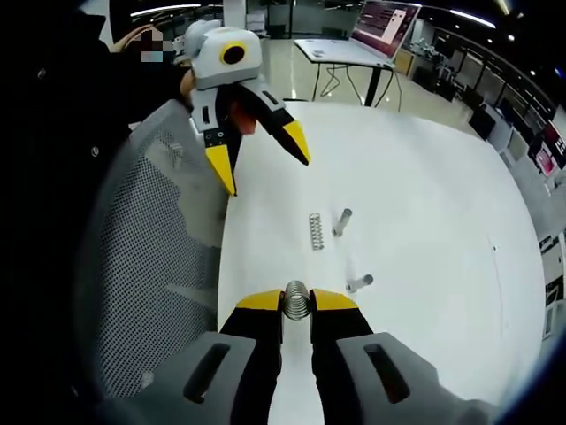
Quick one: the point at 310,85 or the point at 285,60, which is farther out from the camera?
I think the point at 285,60.
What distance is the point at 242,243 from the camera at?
It's roughly 26.2 cm from the lens.
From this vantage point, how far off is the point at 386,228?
It's roughly 27.3 cm from the lens.
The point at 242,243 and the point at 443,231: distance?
Best guess: 36.1 cm.
